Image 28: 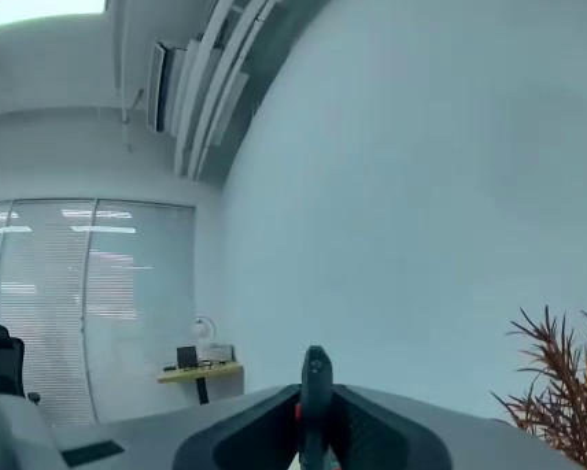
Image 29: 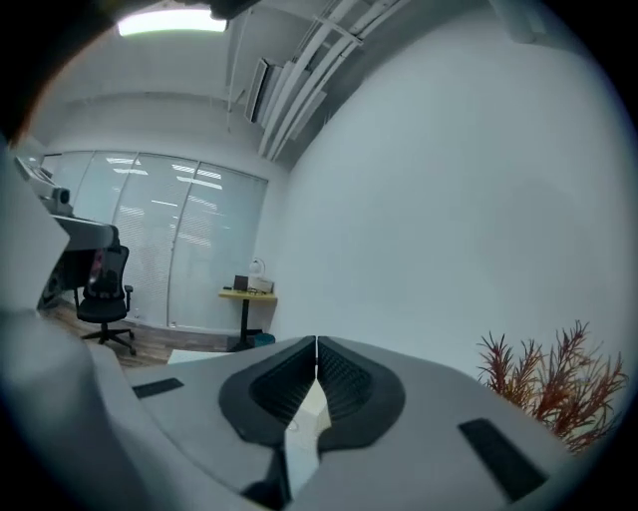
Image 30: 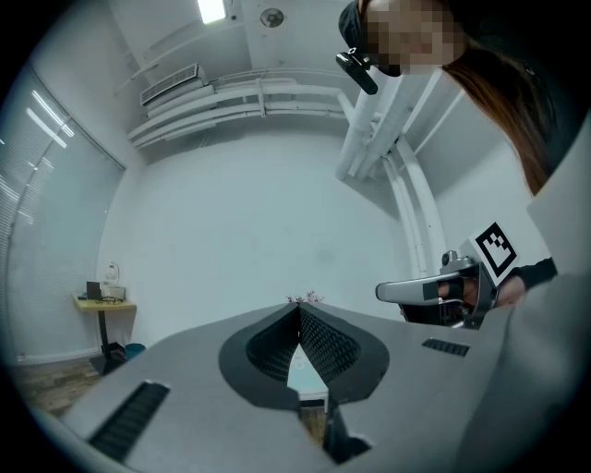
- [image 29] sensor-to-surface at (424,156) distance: 40.9 centimetres
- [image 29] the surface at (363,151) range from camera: 71.6 centimetres
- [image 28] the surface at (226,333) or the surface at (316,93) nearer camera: the surface at (316,93)
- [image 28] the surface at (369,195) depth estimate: 51.5 centimetres
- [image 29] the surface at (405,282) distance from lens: 43.3 centimetres
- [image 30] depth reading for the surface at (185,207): 117.4 centimetres
